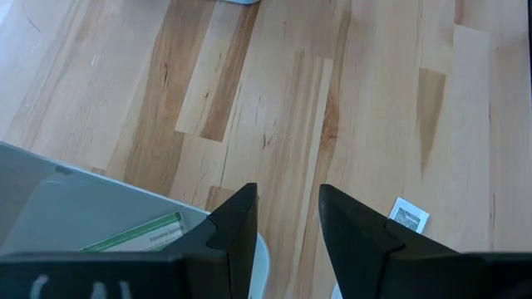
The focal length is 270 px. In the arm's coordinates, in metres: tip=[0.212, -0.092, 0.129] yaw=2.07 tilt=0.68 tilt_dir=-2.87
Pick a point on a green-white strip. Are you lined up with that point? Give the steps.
Green-white strip: at (132, 235)
Where the gripper would land if it went straight down: (254, 219)
Offset right in the image: about -0.097 m
Offset up in the image: about -0.013 m
Image right, in the arm's axes = (cos(yaw), sin(yaw)) = (cos(2.07), sin(2.07)) = (-0.479, 0.878)
Image up, in the arm's axes = (-sin(yaw), cos(yaw)) = (-0.878, -0.479)
Move = offset right * image right + offset up * image up = -0.097 * (-0.479, 0.878) + (-0.013) * (-0.878, -0.479) = (0.058, -0.079) m
New position = tip + move = (0.212, -0.092) + (0.058, -0.079) = (0.270, -0.171) m
Distance to move = sqrt(0.058^2 + (-0.079)^2) = 0.098 m
Lined up (within 0.02 m)? 0.098 >= 0.02, so no
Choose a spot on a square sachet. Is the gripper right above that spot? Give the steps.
Square sachet: at (407, 218)
Where the gripper would land if it went straight down: (254, 219)
Offset right in the image: about 0.140 m
Offset up in the image: about 0.001 m
Image right, in the arm's axes = (cos(yaw), sin(yaw)) = (cos(2.07), sin(2.07)) = (-0.479, 0.878)
Image up, in the arm's axes = (-sin(yaw), cos(yaw)) = (-0.878, -0.479)
Move = offset right * image right + offset up * image up = 0.140 * (-0.479, 0.878) + 0.001 * (-0.878, -0.479) = (-0.068, 0.122) m
New position = tip + move = (0.212, -0.092) + (-0.068, 0.122) = (0.144, 0.030) m
Distance to move = sqrt((-0.068)^2 + 0.122^2) = 0.140 m
Lined up (within 0.02 m)? 0.140 >= 0.02, so no
